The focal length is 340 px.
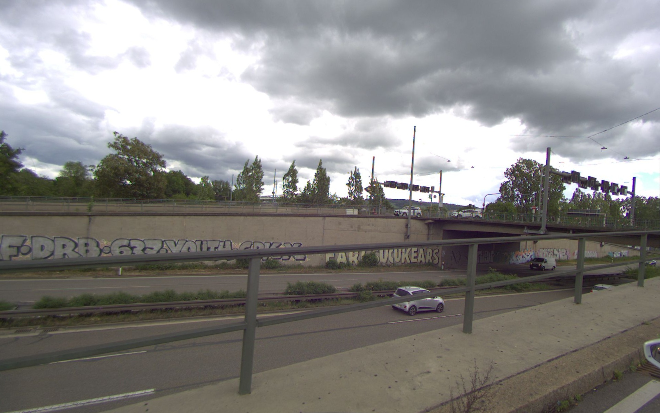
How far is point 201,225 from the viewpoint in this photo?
105 ft

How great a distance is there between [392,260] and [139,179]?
102 feet

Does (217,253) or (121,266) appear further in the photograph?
(217,253)

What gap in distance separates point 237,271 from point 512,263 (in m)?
46.4

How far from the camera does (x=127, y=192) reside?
36.4 meters

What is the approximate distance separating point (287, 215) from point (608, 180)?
4167cm

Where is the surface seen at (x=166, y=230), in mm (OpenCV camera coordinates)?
(-14913, 1819, 30427)

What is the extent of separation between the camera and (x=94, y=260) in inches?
1091

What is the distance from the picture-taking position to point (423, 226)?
4762 centimetres

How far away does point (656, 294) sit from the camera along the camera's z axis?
17.8 feet

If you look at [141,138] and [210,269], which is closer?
[210,269]

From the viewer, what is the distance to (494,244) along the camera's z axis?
56.8 m

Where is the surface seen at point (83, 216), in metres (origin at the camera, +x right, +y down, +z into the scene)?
(-20.04, 0.62, 27.27)

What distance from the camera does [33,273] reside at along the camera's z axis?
23826 millimetres

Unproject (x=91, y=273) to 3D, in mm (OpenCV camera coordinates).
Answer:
(-18243, 4688, 25609)

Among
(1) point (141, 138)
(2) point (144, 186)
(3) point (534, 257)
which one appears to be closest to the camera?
(2) point (144, 186)

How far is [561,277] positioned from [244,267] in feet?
117

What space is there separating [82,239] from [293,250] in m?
18.7

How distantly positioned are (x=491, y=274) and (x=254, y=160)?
31.6 metres

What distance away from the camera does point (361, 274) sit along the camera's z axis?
111 ft

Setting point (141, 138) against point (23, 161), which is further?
point (141, 138)

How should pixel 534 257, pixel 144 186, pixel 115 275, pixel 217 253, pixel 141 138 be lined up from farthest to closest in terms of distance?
pixel 534 257 → pixel 141 138 → pixel 144 186 → pixel 217 253 → pixel 115 275

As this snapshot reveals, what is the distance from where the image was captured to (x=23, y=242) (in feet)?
83.2
